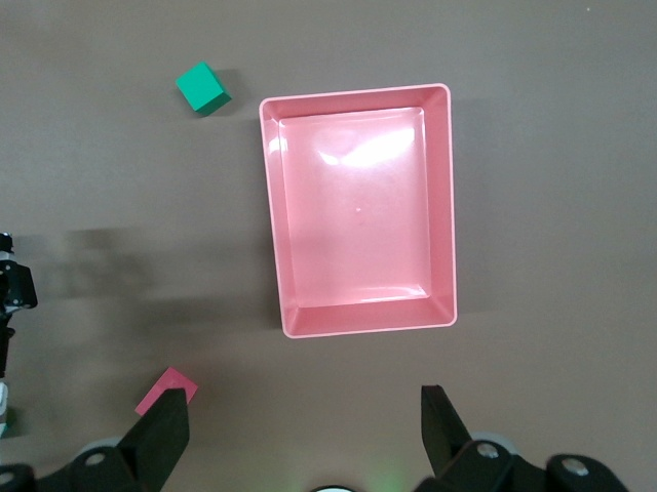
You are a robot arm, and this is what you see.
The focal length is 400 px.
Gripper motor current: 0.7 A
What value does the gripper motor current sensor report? The gripper motor current sensor reports 0.7 A.
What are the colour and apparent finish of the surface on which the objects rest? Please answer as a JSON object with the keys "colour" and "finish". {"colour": "grey", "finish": "smooth"}
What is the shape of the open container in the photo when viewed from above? Rectangular with rounded corners
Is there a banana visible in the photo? No, there is not.
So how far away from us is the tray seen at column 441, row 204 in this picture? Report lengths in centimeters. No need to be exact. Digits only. 56
